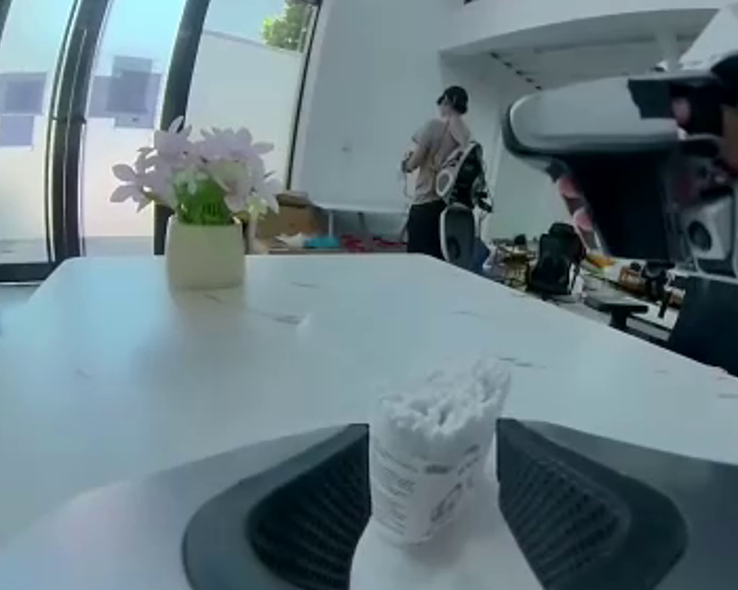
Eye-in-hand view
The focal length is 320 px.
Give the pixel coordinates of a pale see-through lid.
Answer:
not in this picture
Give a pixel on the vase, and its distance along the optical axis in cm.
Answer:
(203, 237), 37.0 cm
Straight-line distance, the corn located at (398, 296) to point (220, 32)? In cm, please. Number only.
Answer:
corn not found
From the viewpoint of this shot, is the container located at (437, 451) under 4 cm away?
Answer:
no
